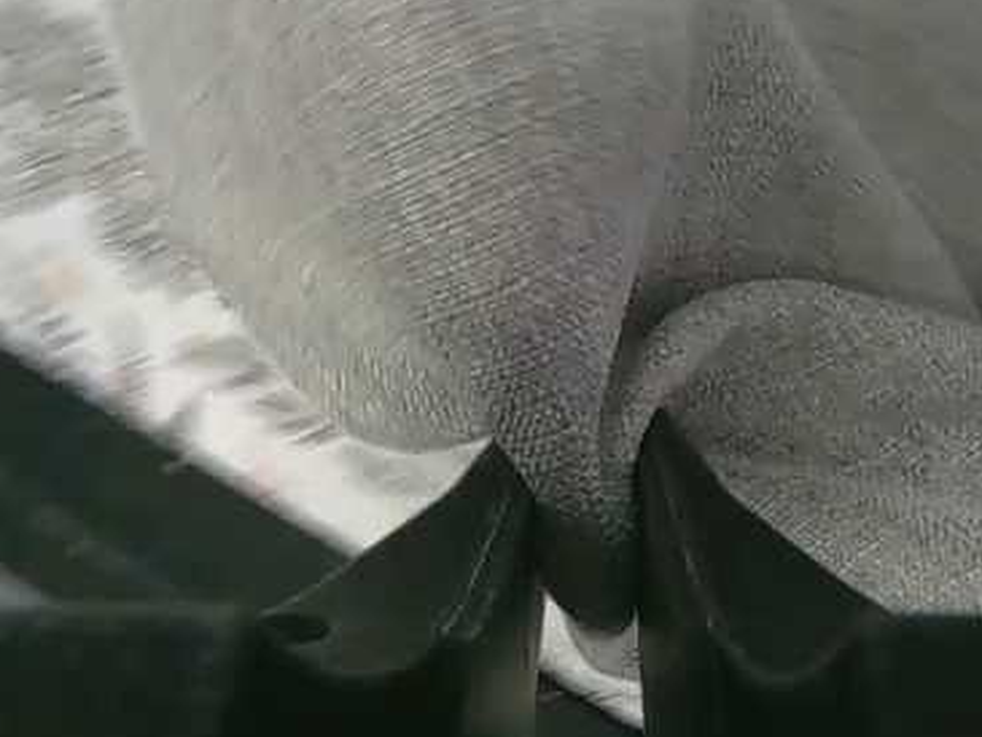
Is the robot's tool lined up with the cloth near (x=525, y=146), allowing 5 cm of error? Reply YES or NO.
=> YES.
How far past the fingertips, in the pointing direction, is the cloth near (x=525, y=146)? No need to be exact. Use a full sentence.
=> The axial distance from the jaws to the cloth near (x=525, y=146) is 2 cm.
